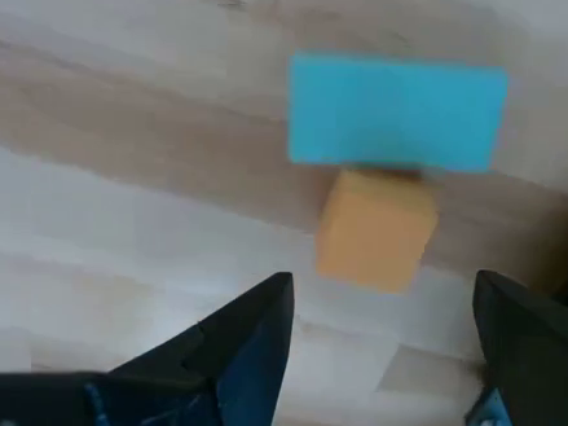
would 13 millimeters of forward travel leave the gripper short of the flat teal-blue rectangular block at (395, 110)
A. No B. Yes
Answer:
B
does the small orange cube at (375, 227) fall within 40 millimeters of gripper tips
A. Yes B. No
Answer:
A
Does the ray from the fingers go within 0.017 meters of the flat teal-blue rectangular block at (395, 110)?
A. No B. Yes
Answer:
A
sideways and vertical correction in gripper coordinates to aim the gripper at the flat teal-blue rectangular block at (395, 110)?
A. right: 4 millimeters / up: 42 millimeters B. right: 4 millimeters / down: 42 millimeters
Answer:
A
